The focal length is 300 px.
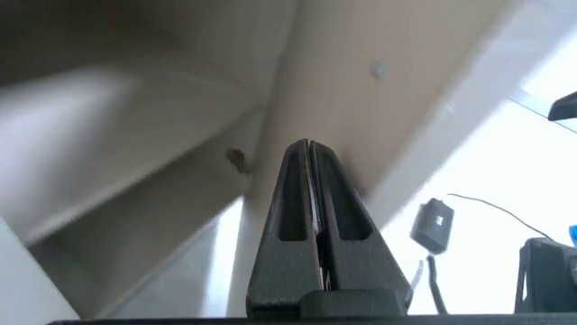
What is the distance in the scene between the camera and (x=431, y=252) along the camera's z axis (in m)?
0.966

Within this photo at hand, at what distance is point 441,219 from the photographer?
102.4 cm

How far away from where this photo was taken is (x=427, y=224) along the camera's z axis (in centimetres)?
99.8

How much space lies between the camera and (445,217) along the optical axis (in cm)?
103.6
